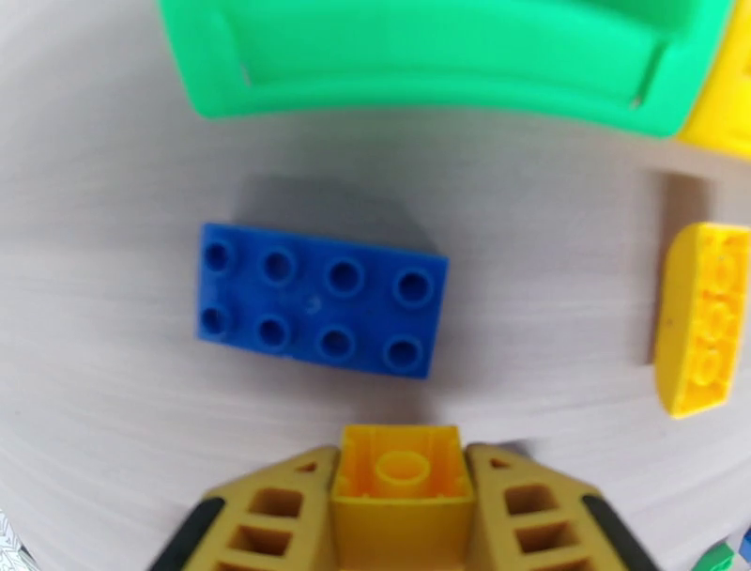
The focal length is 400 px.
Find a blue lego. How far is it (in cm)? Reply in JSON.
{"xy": [283, 294], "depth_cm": 9.2}
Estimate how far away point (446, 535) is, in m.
0.067
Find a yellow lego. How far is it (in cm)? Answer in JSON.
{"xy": [702, 312], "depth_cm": 9.4}
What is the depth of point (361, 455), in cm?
8.2
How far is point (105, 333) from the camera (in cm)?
11.4
